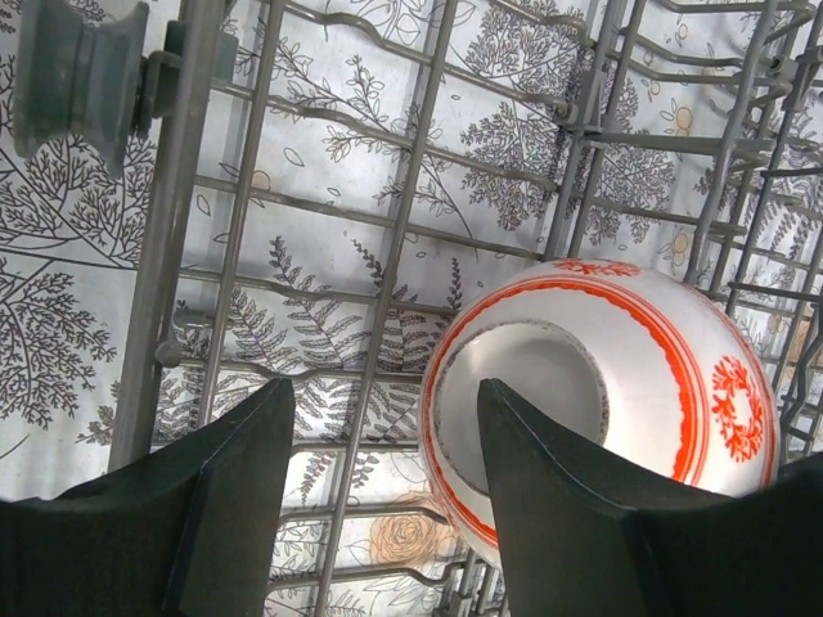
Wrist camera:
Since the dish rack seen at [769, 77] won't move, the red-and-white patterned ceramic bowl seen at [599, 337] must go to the right in the image to meet it.
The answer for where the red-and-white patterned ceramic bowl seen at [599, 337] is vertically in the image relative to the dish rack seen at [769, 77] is down.
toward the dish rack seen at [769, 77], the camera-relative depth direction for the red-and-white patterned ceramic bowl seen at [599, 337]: farther
